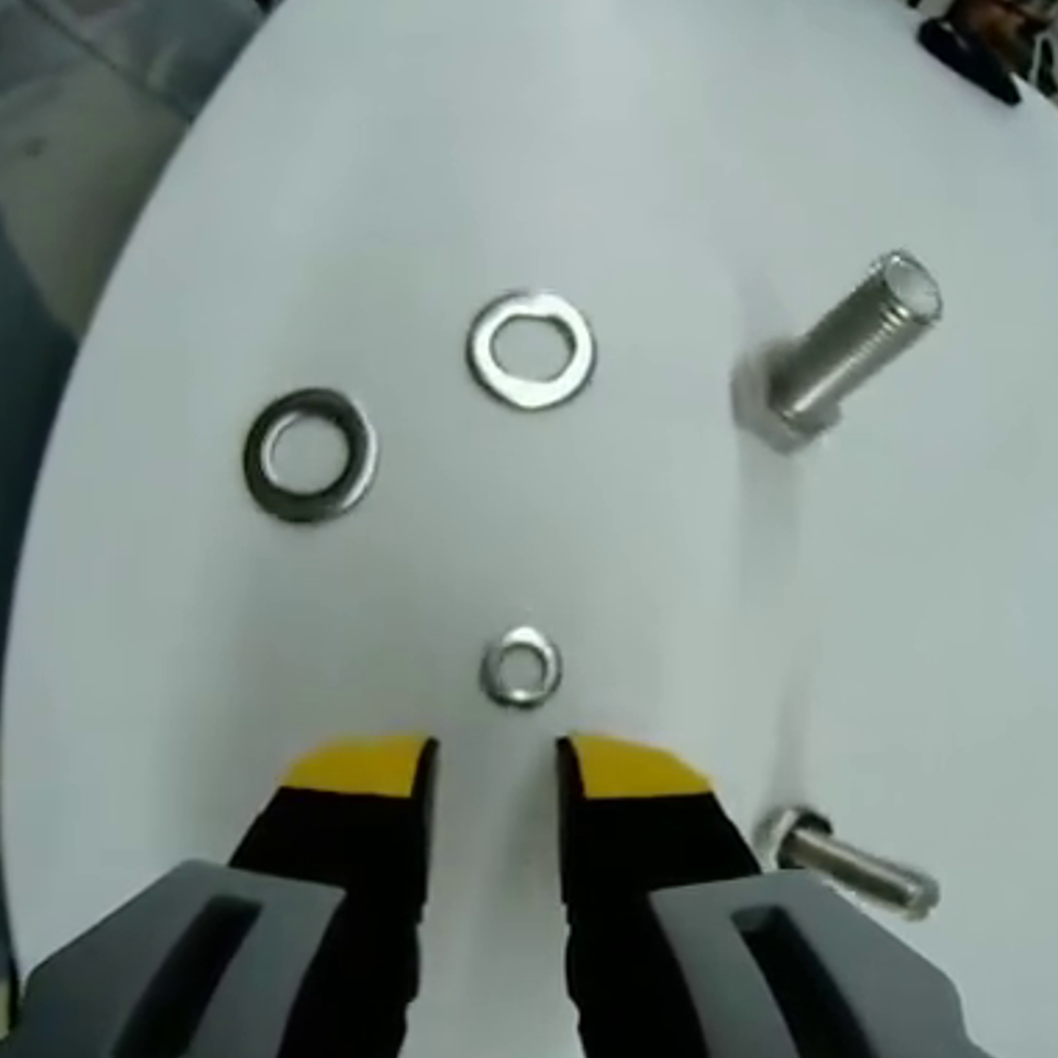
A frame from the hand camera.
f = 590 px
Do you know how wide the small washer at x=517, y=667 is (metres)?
0.020 metres.
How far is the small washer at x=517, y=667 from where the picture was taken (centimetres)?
13.4 centimetres.
